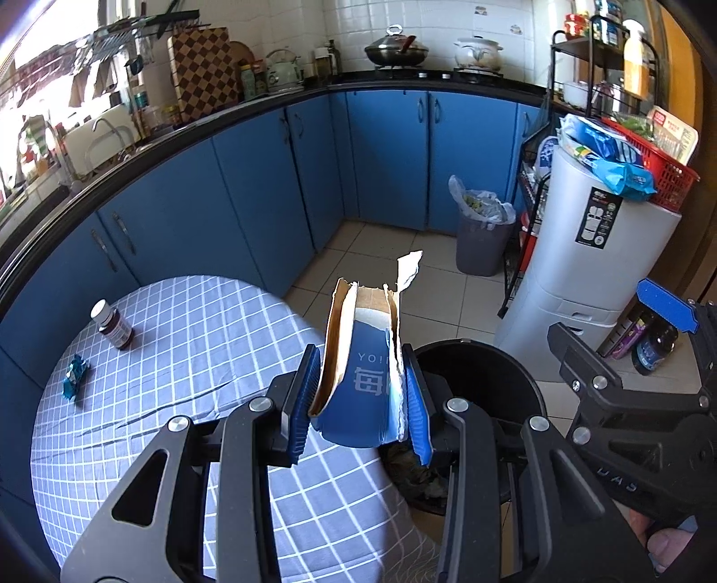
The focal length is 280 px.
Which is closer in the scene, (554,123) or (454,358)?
(454,358)

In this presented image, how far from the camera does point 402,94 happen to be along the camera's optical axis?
0.947 metres

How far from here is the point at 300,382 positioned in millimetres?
89

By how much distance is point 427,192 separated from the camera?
124.5cm

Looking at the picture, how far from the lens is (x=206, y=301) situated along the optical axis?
0.336 meters

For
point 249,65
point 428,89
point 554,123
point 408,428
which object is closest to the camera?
point 408,428

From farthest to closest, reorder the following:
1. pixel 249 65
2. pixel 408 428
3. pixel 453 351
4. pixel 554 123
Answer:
1. pixel 249 65
2. pixel 554 123
3. pixel 453 351
4. pixel 408 428

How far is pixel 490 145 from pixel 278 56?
1174 millimetres

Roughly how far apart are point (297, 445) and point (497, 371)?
0.347 meters

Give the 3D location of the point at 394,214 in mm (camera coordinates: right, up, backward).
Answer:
(193, 388, -1407)

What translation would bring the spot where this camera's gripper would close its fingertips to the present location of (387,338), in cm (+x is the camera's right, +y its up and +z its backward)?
(1.2, 1.5, 2.1)

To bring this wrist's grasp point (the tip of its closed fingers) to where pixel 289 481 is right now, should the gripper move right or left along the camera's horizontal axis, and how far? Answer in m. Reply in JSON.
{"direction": "left", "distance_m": 0.056}

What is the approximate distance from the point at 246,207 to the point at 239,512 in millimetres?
904

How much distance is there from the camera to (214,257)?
743mm

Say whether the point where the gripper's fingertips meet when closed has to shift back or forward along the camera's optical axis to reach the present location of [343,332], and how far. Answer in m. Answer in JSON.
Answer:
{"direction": "back", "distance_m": 0.021}

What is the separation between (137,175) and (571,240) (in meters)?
0.979

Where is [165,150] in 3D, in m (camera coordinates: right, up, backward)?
(-0.467, 0.335, -0.491)

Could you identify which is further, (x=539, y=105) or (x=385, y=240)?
(x=385, y=240)

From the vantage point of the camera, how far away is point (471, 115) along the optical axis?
91.2cm

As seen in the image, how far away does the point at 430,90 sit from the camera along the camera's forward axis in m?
0.901

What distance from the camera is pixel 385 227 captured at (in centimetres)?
150.7

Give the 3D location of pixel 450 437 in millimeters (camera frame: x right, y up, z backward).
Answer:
(26, -42, -67)

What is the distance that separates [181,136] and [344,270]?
2.988 ft

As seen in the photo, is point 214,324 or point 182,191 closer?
point 214,324

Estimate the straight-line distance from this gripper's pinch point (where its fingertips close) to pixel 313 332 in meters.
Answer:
0.167

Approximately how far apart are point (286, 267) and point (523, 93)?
1.265 m

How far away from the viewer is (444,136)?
1020 mm
